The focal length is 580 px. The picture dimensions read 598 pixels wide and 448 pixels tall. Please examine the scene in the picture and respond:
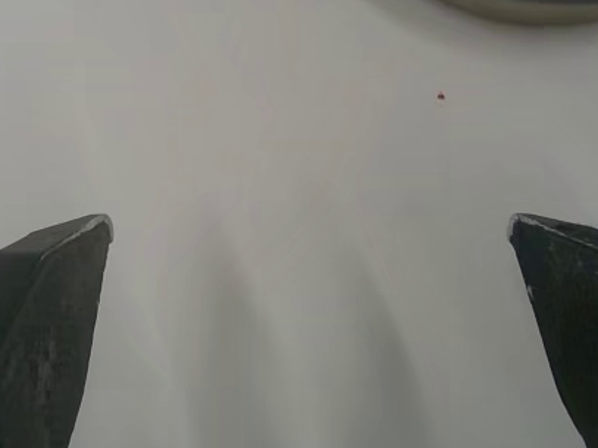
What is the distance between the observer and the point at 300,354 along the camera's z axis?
15.1 cm

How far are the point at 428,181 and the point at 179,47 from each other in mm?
86

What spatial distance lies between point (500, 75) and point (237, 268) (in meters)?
0.095

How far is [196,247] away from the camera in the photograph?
160 mm

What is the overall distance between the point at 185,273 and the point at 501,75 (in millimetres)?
108

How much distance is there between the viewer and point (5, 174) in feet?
0.552

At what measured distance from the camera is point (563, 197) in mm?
159

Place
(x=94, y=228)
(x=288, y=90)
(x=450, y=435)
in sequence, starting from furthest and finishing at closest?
1. (x=288, y=90)
2. (x=450, y=435)
3. (x=94, y=228)

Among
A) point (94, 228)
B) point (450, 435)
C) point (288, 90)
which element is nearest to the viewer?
point (94, 228)

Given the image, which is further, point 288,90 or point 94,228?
point 288,90

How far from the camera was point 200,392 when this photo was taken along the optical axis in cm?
14.9

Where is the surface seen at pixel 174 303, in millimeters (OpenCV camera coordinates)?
(-33, 21, 156)

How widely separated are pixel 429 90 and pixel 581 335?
0.333 feet

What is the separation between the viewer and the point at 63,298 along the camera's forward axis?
79 mm

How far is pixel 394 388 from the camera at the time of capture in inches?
5.80

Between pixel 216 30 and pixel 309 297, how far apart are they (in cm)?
8.8

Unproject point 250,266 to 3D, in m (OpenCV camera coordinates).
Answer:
(-0.013, 0.011, 0.158)

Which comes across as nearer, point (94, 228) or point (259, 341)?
point (94, 228)

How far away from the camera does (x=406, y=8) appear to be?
180 mm

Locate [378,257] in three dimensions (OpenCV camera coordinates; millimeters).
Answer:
(21, 9, 157)

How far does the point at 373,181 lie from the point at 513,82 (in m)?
0.052

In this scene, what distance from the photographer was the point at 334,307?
0.154 m
